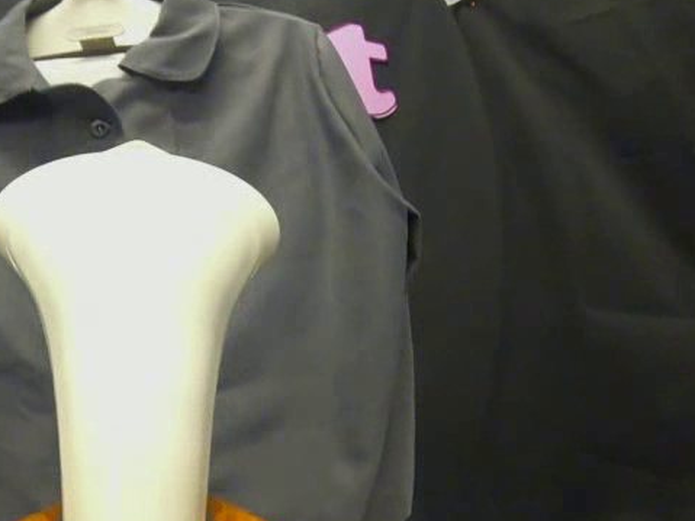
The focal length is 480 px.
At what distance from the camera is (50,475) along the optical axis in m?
0.267

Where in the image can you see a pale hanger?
(93,15)

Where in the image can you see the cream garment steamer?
(129, 379)

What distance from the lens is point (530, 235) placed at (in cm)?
113.7

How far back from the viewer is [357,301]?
13.80 inches

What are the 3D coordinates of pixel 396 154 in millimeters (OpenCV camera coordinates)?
(135, -283, 1123)

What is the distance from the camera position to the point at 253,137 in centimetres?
35.6

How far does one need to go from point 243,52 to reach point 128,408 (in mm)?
367

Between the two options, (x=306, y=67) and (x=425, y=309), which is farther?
(x=425, y=309)

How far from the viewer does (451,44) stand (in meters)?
1.162

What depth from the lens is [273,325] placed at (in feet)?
1.122

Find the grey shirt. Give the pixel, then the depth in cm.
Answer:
(296, 321), 34.7 cm

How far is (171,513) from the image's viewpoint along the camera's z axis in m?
0.090

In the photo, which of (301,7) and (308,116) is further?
(301,7)

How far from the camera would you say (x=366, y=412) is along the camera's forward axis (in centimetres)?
34.7

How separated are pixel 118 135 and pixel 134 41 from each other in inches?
4.86

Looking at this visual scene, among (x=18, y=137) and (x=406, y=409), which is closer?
(x=18, y=137)

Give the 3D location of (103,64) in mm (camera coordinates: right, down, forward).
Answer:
(-181, -196, 329)

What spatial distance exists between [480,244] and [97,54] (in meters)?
0.997

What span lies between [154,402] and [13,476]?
289mm
